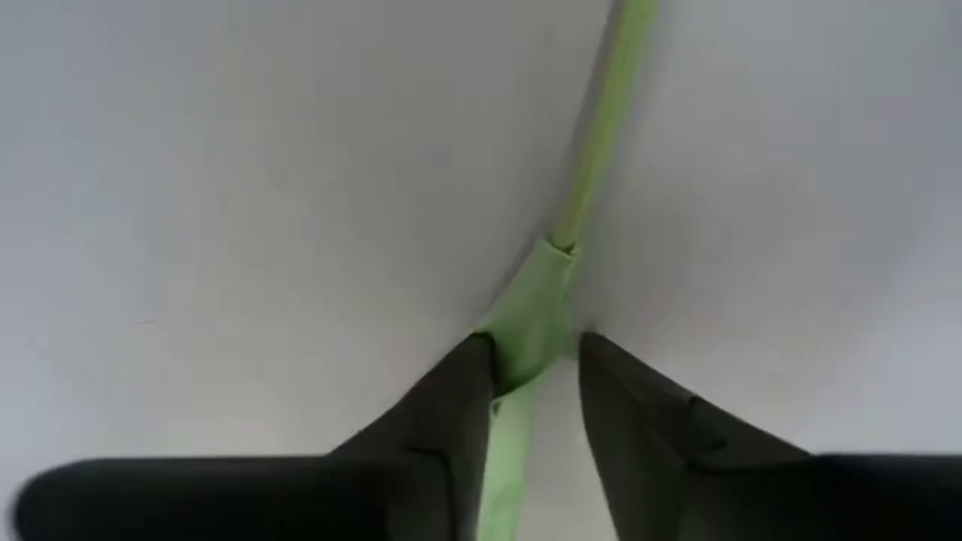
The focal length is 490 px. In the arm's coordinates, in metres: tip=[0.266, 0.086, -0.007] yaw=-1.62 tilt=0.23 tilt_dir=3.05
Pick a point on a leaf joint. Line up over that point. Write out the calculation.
Leaf joint: at (529, 307)
Spot straight below the gripper: (535, 356)
Error right in the picture ~ -0.003 m
Error up in the picture ~ 0.016 m
Picture right, in the arm's axes = (cos(yaw), sin(yaw)) = (cos(-1.62), sin(-1.62)) = (-0.049, -0.999)
Picture up, in the arm's axes = (-sin(yaw), cos(yaw)) = (0.999, -0.049)
Move = error right * picture right + error up * picture up = -0.003 * (-0.049, -0.999) + 0.016 * (0.999, -0.049) = (0.016, 0.002) m
Target = tip + move = (0.266, 0.086) + (0.016, 0.002) = (0.282, 0.088) m
Distance to move = sqrt(0.016**2 + 0.002**2) = 0.016 m
Lined up already (within 0.02 m)? 0.016 < 0.02, so yes
